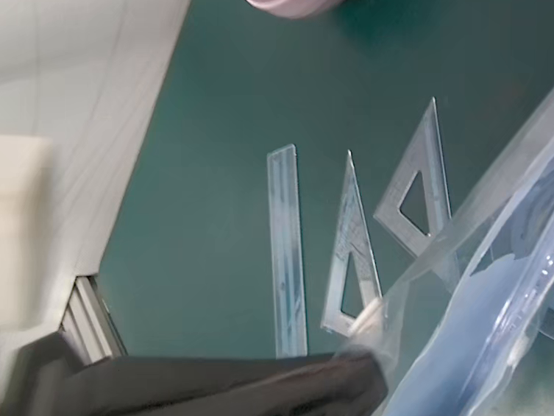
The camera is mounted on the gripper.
[INFO] depth at the spot at (447, 150) (centimetres): 29.6
[INFO] range to the spot at (308, 395) (centimetres): 12.6
[INFO] distance camera to the spot at (185, 95) (centimetres): 56.1
[INFO] farther object (the spot at (230, 201) | the spot at (388, 223)): spot at (230, 201)
[INFO] distance between the spot at (308, 395) and the spot at (185, 95) (centimetres): 47.3
[INFO] depth at the spot at (328, 135) (centimetres): 38.3
[INFO] depth of the spot at (257, 308) (centimetres): 43.0
